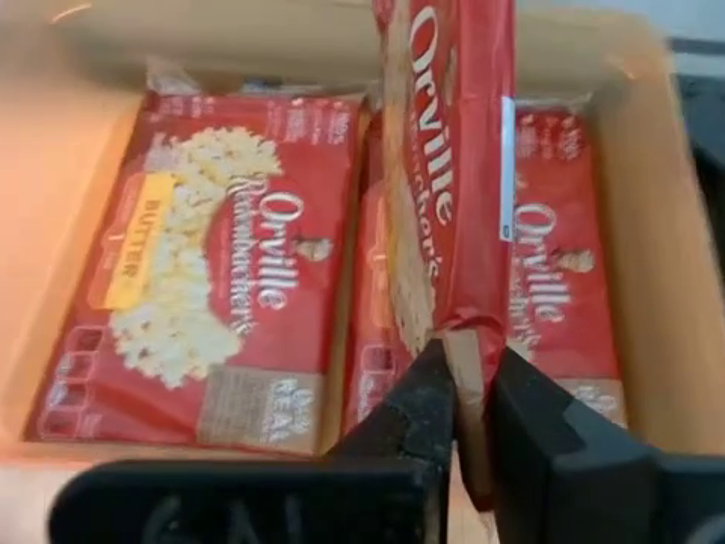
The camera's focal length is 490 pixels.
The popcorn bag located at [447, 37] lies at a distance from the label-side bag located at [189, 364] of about 13.3 cm.
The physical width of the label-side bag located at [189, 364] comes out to 9.3 cm.
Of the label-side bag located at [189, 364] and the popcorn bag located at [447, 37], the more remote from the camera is the label-side bag.
